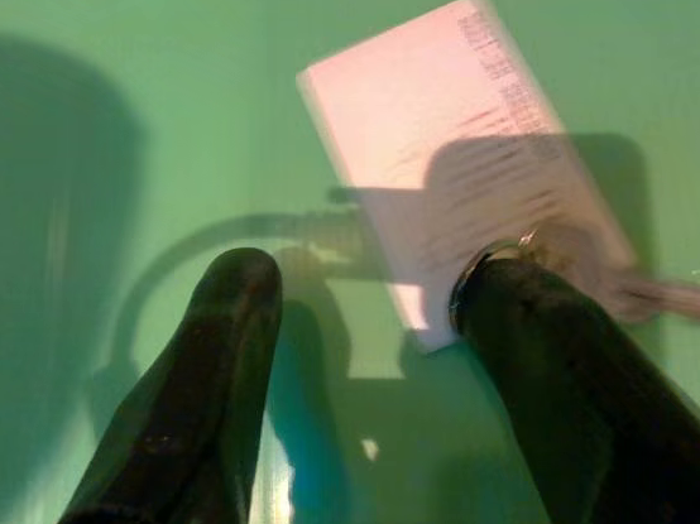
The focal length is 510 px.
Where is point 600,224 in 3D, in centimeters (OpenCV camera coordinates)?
(5.6, -0.9, 11.6)

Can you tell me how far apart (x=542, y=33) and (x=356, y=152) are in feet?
0.184

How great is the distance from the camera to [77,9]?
141 millimetres

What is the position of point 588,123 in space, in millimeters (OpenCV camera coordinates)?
(57, -33, 123)

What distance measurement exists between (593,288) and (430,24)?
0.076 m

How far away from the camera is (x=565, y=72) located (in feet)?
0.414

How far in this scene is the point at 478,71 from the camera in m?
0.127

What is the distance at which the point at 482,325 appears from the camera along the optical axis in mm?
101

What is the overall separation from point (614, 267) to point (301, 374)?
0.238 feet

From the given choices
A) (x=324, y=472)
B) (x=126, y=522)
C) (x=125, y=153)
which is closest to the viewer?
(x=126, y=522)

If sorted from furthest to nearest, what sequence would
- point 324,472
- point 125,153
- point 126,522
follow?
point 125,153 → point 324,472 → point 126,522

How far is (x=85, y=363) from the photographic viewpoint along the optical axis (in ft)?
0.392

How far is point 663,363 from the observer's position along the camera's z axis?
0.109 m

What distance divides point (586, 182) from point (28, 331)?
0.449 feet

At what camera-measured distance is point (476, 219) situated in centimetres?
11.6

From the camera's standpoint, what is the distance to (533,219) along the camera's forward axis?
116mm

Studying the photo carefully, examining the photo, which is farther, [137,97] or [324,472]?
[137,97]

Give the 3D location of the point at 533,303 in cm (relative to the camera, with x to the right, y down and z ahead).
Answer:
(2.8, 0.6, 7.8)

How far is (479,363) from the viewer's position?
0.354ft

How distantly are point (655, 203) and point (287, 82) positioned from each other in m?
0.093

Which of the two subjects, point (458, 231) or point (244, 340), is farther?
point (458, 231)

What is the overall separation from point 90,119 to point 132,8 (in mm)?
34

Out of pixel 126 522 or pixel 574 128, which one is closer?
pixel 126 522
